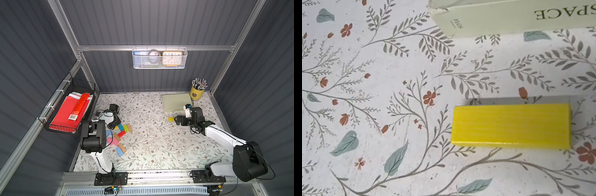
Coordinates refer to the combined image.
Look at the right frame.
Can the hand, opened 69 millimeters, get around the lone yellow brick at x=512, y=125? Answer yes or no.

yes

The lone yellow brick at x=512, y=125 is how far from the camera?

20.4 centimeters from the camera.

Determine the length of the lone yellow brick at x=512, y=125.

About 8.9 centimeters.

